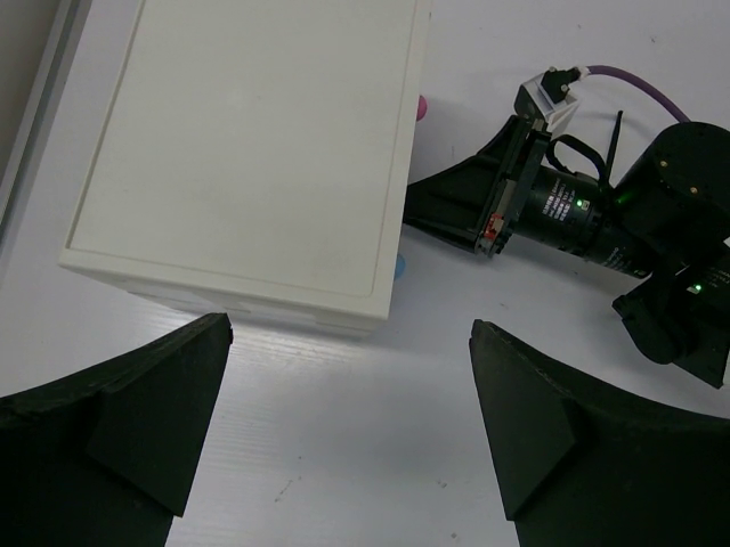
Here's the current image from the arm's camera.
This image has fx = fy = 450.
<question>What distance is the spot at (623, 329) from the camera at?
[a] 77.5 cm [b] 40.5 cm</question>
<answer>[b]</answer>
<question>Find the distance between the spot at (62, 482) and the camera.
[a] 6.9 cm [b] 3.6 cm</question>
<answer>[a]</answer>
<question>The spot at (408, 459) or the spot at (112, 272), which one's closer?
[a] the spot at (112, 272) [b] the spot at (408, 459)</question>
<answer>[a]</answer>
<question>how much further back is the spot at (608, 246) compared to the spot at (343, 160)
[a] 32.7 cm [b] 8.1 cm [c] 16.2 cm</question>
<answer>[b]</answer>
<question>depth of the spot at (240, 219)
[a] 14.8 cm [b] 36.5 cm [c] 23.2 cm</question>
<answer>[c]</answer>
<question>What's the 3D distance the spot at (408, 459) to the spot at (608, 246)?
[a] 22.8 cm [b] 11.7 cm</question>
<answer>[a]</answer>
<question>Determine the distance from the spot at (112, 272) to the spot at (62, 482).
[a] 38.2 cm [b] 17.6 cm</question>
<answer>[b]</answer>
